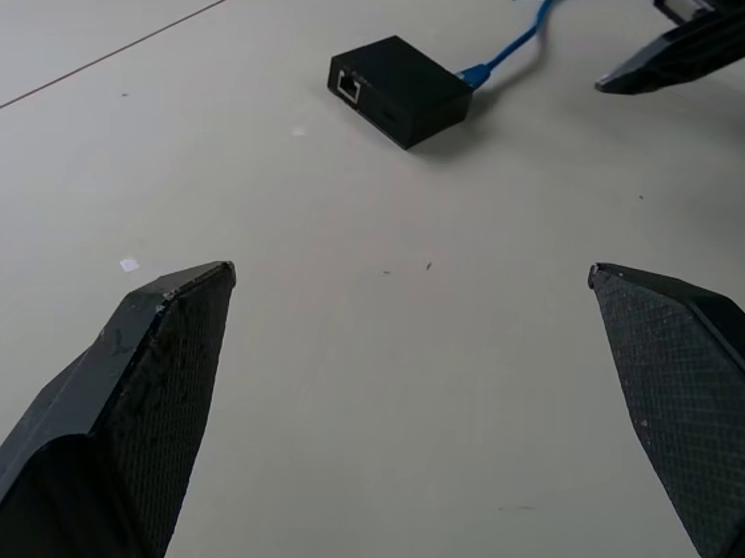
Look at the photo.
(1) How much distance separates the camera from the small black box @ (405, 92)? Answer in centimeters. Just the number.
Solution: 25
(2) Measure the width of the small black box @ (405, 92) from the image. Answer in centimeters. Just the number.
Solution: 6
